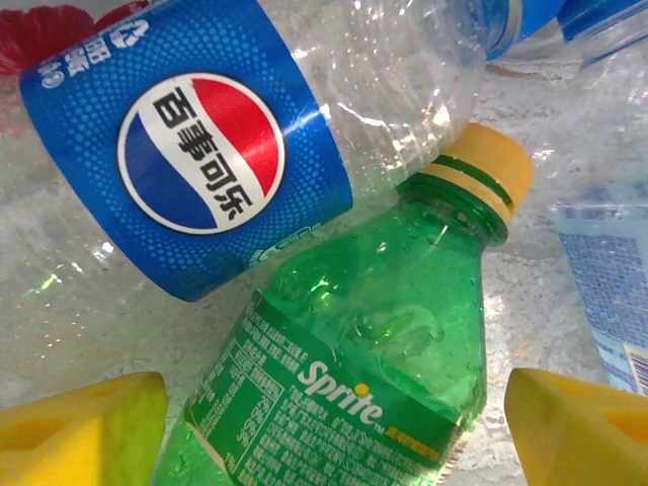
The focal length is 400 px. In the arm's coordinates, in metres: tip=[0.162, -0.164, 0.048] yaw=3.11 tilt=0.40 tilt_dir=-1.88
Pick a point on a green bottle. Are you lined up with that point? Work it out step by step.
Green bottle: pixel (345, 380)
Where the gripper would land: (334, 393)
Offset right in the picture ≈ 0.000 m
Offset up in the picture ≈ 0.011 m
Picture right, in the arm's axes = (cos(yaw), sin(yaw)) = (cos(3.11), sin(3.11)) = (-1.000, 0.032)
Picture up, in the arm's axes = (-sin(yaw), cos(yaw)) = (-0.032, -1.000)
Move = offset right × picture right + offset up × picture up = 0.000 × (-1.000, 0.032) + 0.011 × (-0.032, -1.000) = (0.000, -0.011) m
Goal = tip + move = (0.162, -0.164) + (0.000, -0.011) = (0.162, -0.175) m
Distance to move = √(0.000² + (-0.011)²) = 0.011 m
Lined up (within 0.02 m)? 0.011 < 0.02, so yes
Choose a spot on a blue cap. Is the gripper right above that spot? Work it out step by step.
Blue cap: pixel (579, 15)
Where the gripper would land: (334, 393)
Offset right in the picture ≈ 0.062 m
Offset up in the picture ≈ 0.092 m
Picture right, in the arm's axes = (cos(yaw), sin(yaw)) = (cos(3.11), sin(3.11)) = (-1.000, 0.032)
Picture up, in the arm's axes = (-sin(yaw), cos(yaw)) = (-0.032, -1.000)
Move = offset right × picture right + offset up × picture up = 0.062 × (-1.000, 0.032) + 0.092 × (-0.032, -1.000) = (-0.065, -0.090) m
Goal = tip + move = (0.162, -0.164) + (-0.065, -0.090) = (0.097, -0.254) m
Distance to move = √((-0.065)² + (-0.090)²) = 0.111 m
Lined up (within 0.02 m)? 0.111 ≥ 0.02, so no
